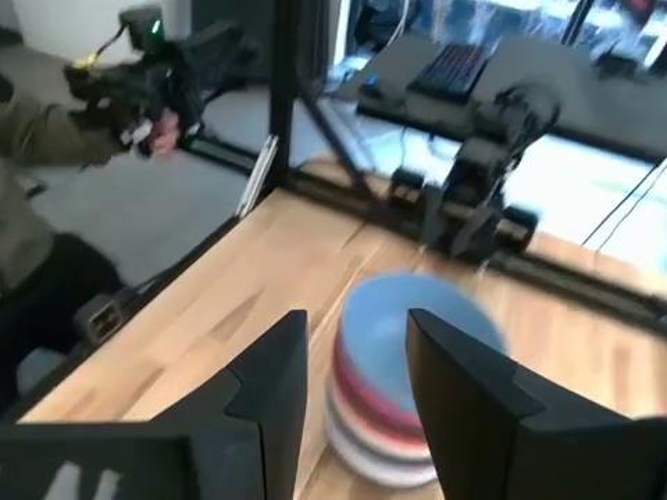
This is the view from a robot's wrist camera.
Question: What's the camera depth reading for pixel <366, 372>? No need to be exact.
Answer: It's roughly 0.36 m from the lens.

Question: Need the farther of pixel <380, 332> and pixel <386, 106> from the camera.
Answer: Pixel <386, 106> is the farther one.

Question: How far is pixel <29, 396> from where the picture was taken? No need to be exact.
Answer: 0.52 m.

Question: How far is pixel <300, 154> from me, looking through this camera? No need to be exact.
Answer: Around 0.91 m.

